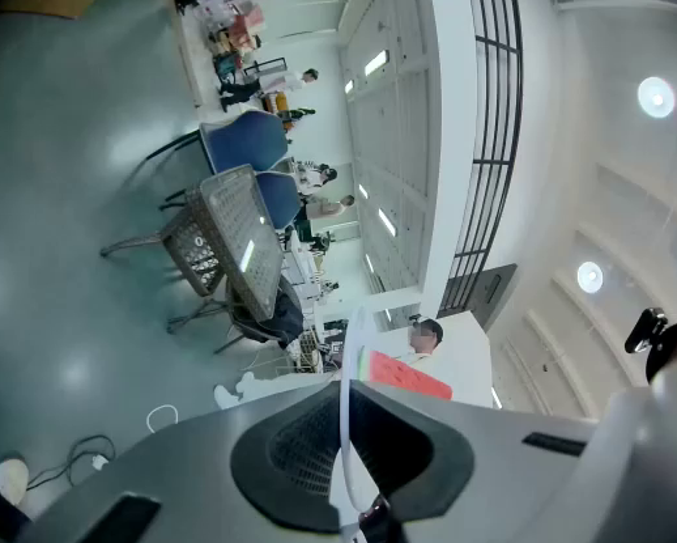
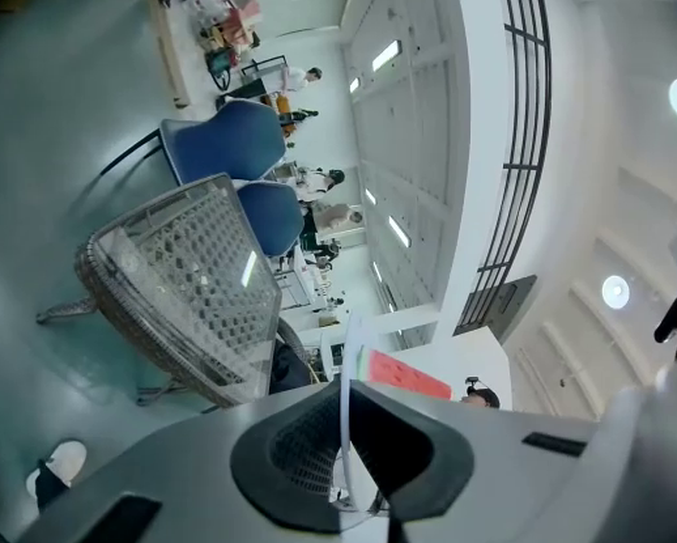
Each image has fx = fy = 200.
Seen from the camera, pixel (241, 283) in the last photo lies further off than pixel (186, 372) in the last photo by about 0.3 m.
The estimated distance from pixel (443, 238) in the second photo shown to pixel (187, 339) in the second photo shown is 3.0 m.
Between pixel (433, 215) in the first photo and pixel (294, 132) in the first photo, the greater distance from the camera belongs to pixel (294, 132) in the first photo.
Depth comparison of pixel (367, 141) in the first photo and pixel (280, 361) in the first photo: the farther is pixel (367, 141) in the first photo.
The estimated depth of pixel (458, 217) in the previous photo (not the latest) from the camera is 2.3 m.
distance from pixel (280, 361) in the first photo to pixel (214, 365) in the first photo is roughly 1.2 m
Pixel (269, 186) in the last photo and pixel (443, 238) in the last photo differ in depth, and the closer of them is pixel (269, 186) in the last photo.
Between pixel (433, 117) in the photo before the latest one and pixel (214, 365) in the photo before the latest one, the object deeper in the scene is pixel (433, 117) in the photo before the latest one.
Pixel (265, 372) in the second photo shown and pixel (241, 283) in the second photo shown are 0.3 m apart.
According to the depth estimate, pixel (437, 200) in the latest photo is 2.6 m from the camera.
